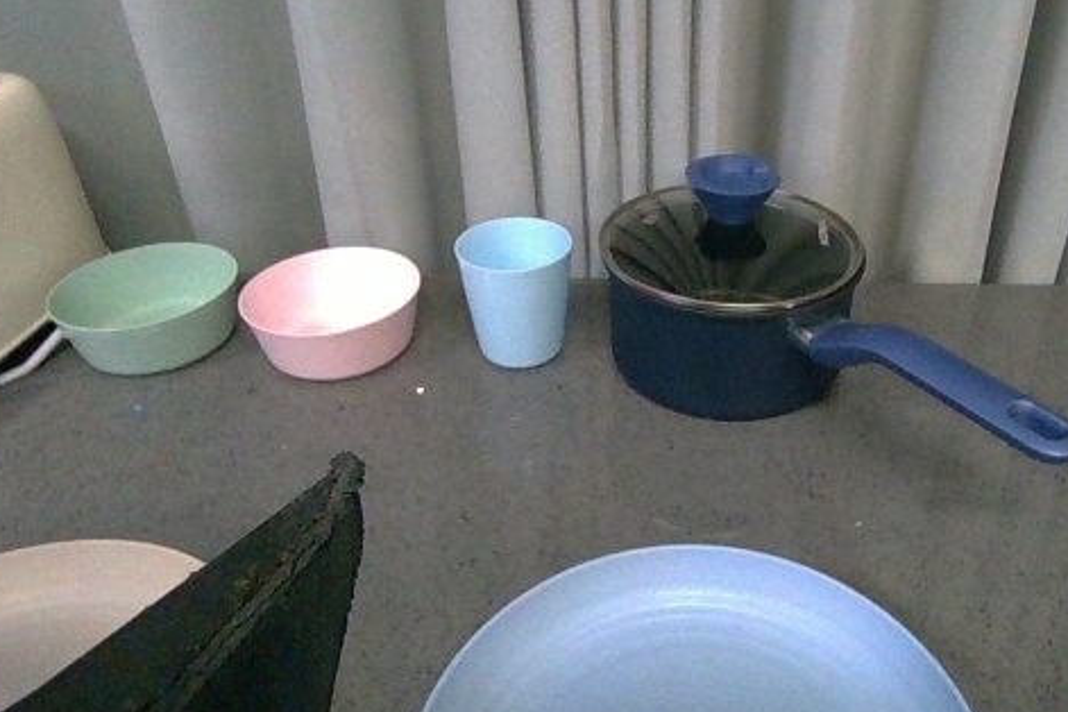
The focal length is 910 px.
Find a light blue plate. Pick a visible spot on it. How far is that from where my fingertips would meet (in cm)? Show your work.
Where the fingertips would meet: pixel (727, 499), depth ≈ 10.0 cm
Light blue plate: pixel (701, 706), depth ≈ 37.6 cm
Forward = object depth − fingertip depth = 37.6 − 10.0 = 27.6 cm
Right of the fingertips ≈ 1.1 cm
Down from the fingertips ≈ 14.9 cm
Total distance = √(forward² + right² + down²) = √(27.6² + 1.1² + 14.9²) = 31.4 cm
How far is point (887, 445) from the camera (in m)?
0.54
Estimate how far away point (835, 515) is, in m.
0.49
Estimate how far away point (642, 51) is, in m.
0.61
